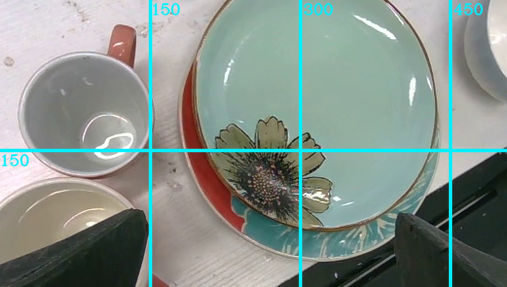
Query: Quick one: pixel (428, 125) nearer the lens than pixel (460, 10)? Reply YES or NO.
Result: YES
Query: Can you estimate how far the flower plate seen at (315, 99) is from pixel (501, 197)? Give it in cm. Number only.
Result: 21.2
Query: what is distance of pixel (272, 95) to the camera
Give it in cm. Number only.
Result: 32.9
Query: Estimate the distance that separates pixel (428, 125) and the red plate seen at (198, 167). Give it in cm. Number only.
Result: 18.9
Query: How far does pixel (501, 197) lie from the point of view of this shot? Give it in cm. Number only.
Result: 38.3
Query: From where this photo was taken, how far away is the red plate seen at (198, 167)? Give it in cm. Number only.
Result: 30.0
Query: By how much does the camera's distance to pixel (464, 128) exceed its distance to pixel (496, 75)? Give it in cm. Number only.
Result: 5.2
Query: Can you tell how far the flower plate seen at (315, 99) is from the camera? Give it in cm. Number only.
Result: 33.7
